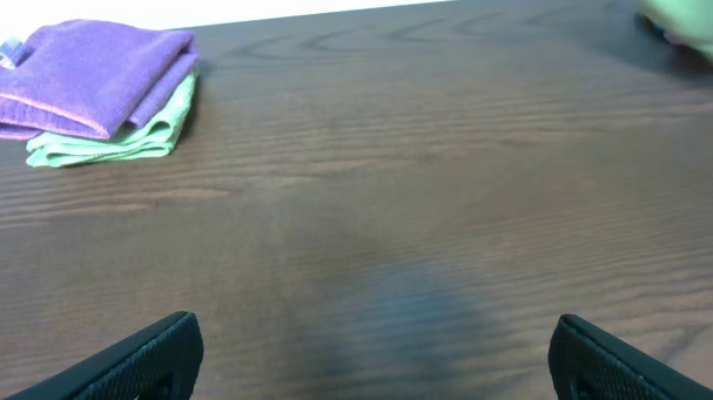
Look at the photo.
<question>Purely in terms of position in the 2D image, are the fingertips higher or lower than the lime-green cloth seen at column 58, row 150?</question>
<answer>Lower</answer>
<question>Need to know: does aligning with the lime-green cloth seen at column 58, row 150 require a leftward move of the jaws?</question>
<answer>Yes</answer>
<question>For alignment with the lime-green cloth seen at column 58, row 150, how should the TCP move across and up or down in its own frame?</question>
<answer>262 millimeters to the left, 30 millimeters down</answer>
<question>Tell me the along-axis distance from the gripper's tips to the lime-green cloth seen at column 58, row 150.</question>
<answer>About 228 millimeters</answer>
